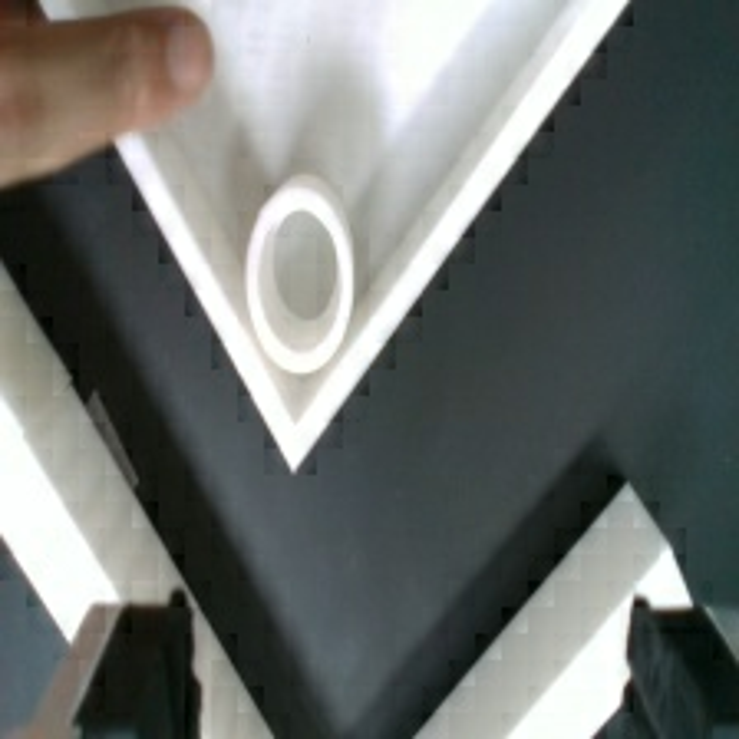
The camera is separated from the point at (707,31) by 180 mm.
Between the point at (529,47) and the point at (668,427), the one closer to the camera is the point at (529,47).
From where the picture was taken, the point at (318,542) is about 207 mm away.
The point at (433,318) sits 193 mm from the camera.
